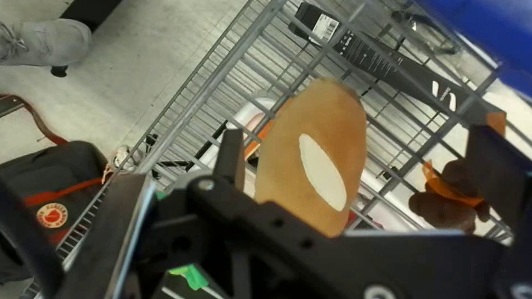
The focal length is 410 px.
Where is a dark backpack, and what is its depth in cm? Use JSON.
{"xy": [51, 216], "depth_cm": 91.3}
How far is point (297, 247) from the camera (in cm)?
8.0
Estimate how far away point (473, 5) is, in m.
0.180
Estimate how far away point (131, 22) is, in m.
0.893
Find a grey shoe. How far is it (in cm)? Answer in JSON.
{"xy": [40, 44], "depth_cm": 78.3}
